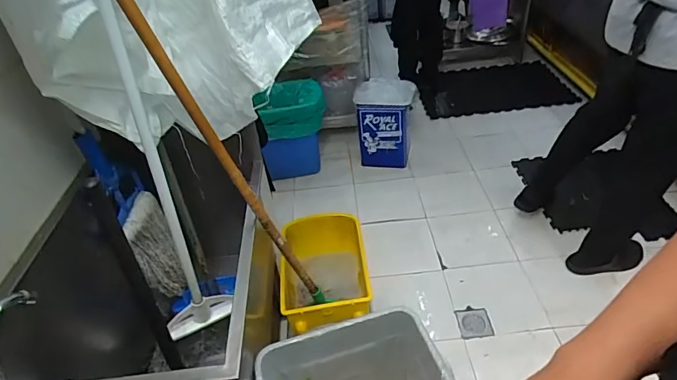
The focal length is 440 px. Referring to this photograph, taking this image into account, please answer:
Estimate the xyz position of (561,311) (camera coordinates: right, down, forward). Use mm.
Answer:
(741, 405, 1453)

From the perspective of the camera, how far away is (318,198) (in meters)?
2.08

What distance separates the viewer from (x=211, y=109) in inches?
38.03

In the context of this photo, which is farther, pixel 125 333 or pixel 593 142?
pixel 593 142

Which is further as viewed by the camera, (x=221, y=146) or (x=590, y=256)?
(x=590, y=256)

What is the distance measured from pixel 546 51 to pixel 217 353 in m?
2.44

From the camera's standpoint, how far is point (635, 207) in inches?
54.90

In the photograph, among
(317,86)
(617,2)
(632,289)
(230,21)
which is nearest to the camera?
(632,289)

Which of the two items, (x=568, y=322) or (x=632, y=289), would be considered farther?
(x=568, y=322)

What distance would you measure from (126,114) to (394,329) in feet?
2.46

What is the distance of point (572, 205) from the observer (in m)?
1.70

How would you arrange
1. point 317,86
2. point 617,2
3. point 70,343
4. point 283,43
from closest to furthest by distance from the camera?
point 283,43 < point 70,343 < point 617,2 < point 317,86

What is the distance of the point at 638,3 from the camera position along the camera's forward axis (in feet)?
3.57

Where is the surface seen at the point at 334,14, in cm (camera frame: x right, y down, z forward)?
(-1.7, -79.1, 196.8)

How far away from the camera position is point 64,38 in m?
0.66

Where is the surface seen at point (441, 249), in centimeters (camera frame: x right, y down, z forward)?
(40.7, 23.6, 173.7)

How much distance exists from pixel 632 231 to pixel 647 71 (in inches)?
25.54

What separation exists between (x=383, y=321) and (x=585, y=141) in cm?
106.4

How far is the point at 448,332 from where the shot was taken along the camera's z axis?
146.2 centimetres

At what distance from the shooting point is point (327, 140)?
7.478ft

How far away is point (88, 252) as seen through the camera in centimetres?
97.5

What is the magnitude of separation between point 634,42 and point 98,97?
1.23m

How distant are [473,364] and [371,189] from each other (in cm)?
89.3
